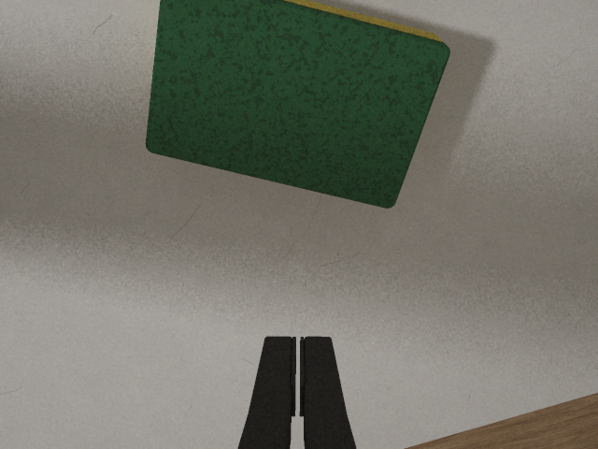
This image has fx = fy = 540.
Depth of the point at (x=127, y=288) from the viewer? The camera is separated from the point at (x=127, y=288) by 0.283 metres.
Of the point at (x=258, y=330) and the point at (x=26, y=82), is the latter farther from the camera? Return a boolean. false
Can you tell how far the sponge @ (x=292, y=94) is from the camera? The depth of the sponge @ (x=292, y=94) is 0.203 metres.
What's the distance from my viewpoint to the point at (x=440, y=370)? The range from the camera to the point at (x=440, y=370) is 0.301 metres.
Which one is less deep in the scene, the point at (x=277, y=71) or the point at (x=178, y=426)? Of the point at (x=277, y=71) and the point at (x=178, y=426), nearest the camera position is the point at (x=277, y=71).
